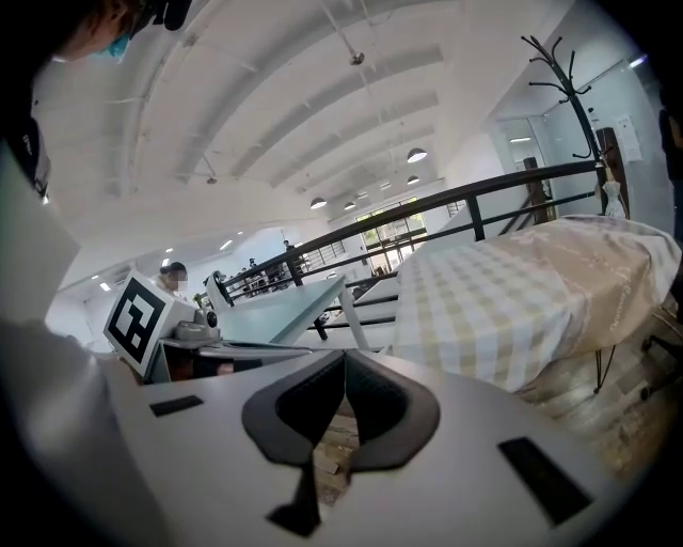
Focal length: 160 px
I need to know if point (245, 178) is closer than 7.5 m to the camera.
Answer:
yes
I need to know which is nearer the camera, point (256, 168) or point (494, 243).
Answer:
point (494, 243)
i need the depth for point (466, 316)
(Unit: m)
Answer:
0.26
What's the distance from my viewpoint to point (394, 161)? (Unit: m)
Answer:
4.92
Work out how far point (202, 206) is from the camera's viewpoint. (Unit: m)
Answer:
3.05
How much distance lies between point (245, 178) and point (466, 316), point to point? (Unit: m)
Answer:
5.54
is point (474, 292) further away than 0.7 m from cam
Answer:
no
